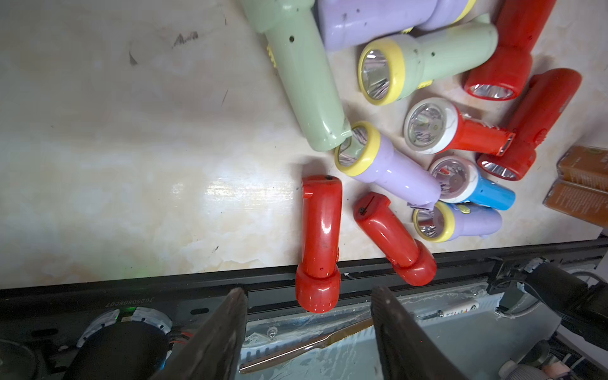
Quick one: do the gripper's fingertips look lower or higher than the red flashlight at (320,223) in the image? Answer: lower
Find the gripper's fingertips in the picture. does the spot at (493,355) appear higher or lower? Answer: lower
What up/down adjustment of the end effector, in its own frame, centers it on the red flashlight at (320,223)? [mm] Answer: down by 26 mm
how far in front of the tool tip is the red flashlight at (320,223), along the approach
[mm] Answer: 89 mm
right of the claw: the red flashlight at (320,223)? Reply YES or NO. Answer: YES
